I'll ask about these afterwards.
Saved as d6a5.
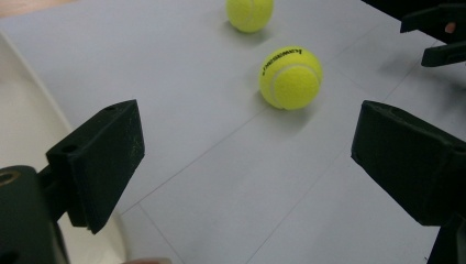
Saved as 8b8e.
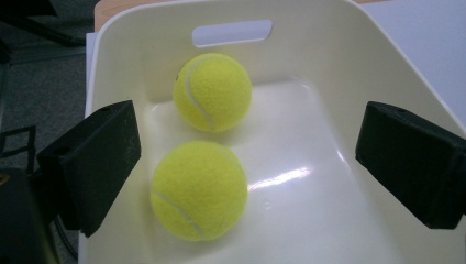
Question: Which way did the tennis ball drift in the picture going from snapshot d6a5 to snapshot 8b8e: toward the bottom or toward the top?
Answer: toward the bottom

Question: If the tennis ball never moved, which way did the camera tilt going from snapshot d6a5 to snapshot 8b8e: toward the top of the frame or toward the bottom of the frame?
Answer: toward the top of the frame

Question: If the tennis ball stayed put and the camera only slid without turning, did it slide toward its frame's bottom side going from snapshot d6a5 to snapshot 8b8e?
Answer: no

